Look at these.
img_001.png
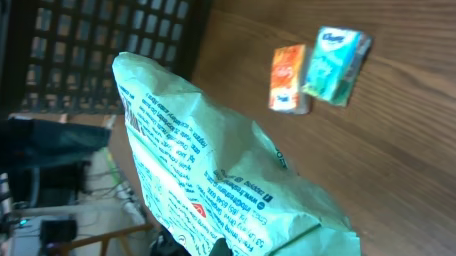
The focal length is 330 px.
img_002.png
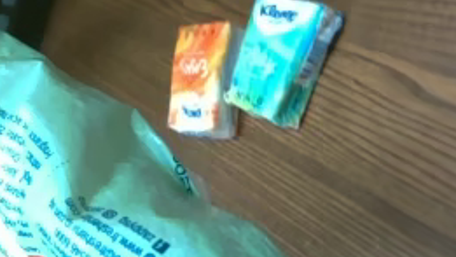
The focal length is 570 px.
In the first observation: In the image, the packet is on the right.
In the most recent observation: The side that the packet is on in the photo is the left.
